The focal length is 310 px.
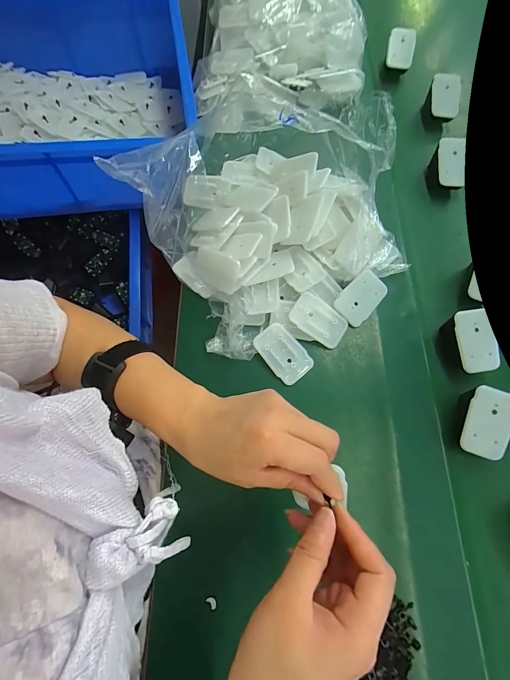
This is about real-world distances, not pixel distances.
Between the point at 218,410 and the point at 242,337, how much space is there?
0.150 metres

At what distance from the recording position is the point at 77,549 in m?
0.171

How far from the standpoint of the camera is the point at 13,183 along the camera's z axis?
0.483 meters

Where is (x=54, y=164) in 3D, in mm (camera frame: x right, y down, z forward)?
(-304, -266, 465)

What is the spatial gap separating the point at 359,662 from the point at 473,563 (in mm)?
214

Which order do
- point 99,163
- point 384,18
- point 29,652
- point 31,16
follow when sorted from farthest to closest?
1. point 384,18
2. point 31,16
3. point 99,163
4. point 29,652

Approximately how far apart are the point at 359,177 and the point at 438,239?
14.6 centimetres

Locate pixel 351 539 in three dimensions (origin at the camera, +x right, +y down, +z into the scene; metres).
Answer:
(0.062, 0.129, 0.198)

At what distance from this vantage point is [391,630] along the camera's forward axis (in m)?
0.271

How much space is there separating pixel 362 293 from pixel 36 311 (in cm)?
33.6

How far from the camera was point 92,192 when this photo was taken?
0.528m

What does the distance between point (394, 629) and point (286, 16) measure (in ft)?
2.443

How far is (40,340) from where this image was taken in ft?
0.816

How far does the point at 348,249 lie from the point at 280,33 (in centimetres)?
36.3

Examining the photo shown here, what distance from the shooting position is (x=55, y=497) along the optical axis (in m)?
0.156

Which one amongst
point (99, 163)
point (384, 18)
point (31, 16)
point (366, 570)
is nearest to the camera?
point (366, 570)

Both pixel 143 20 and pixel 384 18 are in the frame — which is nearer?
pixel 143 20

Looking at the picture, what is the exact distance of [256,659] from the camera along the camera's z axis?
170 millimetres

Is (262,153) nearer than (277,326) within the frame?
No

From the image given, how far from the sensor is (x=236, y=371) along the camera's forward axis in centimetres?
36.2

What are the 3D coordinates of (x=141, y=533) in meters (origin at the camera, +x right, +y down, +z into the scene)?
(-0.066, 0.113, 0.179)

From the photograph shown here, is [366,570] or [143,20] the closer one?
[366,570]

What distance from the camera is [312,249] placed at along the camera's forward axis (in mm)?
377
